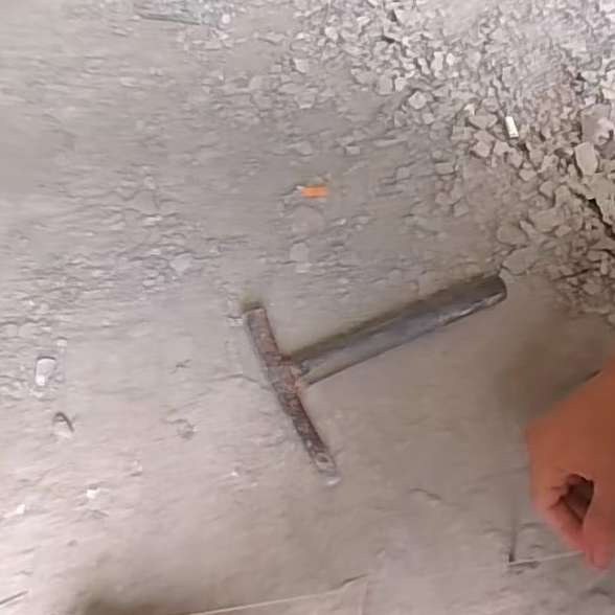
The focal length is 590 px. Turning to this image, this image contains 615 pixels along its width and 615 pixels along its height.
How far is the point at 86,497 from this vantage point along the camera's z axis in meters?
0.48

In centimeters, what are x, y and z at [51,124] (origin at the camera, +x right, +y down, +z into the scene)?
(-28.1, -20.1, 65.2)

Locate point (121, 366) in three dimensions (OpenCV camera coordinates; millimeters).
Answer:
(-166, 53, 532)

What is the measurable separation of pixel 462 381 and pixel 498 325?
6.9 cm

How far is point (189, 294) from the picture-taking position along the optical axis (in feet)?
1.86

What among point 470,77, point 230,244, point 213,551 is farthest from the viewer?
point 470,77

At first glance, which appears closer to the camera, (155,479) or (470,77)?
(155,479)

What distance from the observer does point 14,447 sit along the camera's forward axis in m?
0.50

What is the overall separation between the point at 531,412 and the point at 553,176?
266 mm

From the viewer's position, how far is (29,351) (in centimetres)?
53.2

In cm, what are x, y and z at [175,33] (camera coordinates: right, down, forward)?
(-16.1, -33.3, 72.2)

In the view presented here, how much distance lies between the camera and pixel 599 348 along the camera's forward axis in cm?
54.8

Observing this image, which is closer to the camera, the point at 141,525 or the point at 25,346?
the point at 141,525

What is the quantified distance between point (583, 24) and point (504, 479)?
1.942 ft

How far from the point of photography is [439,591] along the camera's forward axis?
45.7 cm

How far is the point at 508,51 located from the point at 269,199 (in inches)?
14.42

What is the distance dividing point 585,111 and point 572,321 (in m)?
0.27

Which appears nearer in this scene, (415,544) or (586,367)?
(415,544)

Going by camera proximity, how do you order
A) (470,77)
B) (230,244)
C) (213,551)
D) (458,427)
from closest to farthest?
(213,551), (458,427), (230,244), (470,77)

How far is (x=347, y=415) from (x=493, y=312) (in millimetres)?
174

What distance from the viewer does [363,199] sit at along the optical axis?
2.045 feet

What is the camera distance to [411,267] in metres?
0.59

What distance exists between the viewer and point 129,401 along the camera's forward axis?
517 mm
